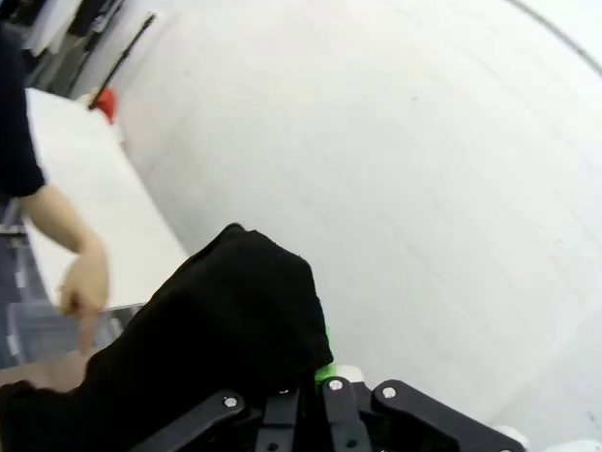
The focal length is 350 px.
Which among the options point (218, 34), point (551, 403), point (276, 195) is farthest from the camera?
point (218, 34)

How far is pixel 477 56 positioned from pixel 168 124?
170.6 cm

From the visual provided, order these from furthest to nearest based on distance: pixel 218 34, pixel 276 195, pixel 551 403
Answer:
1. pixel 218 34
2. pixel 276 195
3. pixel 551 403

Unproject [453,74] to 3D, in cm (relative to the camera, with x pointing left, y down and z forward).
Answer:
(-63.7, -63.3, 126.9)

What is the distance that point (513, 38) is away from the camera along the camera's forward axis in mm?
1145

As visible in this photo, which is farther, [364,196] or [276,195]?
[276,195]

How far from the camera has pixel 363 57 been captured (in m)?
1.435

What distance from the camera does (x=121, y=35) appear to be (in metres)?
2.265

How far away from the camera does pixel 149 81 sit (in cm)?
206.4

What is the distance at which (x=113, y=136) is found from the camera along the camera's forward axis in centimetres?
135.3

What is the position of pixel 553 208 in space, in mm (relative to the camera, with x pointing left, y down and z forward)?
(-967, -67, 1094)

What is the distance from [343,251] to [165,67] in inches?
65.21

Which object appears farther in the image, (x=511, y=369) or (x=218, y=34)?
(x=218, y=34)

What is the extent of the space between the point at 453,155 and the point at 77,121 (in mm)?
1539

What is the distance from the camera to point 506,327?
3.792ft

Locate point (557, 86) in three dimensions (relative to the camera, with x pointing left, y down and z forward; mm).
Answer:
(-1055, -570, 1072)

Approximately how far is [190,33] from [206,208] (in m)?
1.167

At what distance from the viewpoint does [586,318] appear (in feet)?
3.258

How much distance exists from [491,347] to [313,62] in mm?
1481

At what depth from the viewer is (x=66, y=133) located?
3.586 ft

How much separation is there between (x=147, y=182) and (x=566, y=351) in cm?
234.3

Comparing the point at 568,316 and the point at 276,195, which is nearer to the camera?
the point at 568,316

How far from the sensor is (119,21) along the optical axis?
2.311 meters
